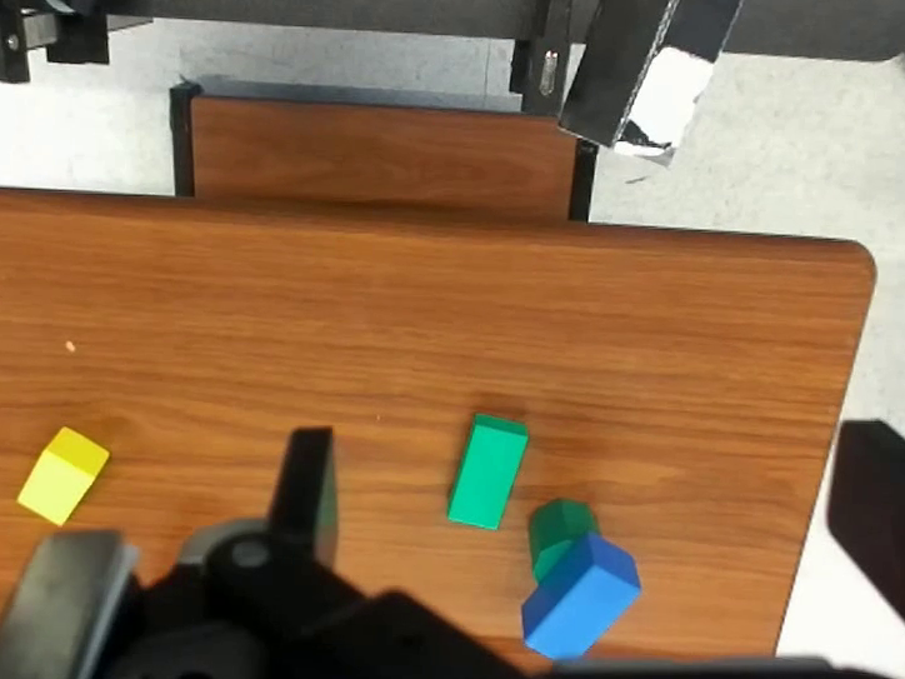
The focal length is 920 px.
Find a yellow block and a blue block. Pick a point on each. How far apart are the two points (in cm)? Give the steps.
Yellow block: at (74, 457), depth ~ 49.4 cm
Blue block: at (590, 588), depth ~ 45.2 cm
Difference in the image plane ~ 27.7 cm
Depth difference = 49.4 - 45.2 = 4.2 cm
Straight-line distance = sqrt(difference in the image plane**2 + depth difference**2) = sqrt(27.7**2 + 4.2**2) = 28.0 cm
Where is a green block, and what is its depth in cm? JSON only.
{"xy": [490, 465], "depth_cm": 48.6}
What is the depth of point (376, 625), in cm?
9.3
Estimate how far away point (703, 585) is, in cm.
52.8
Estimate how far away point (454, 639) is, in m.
0.09
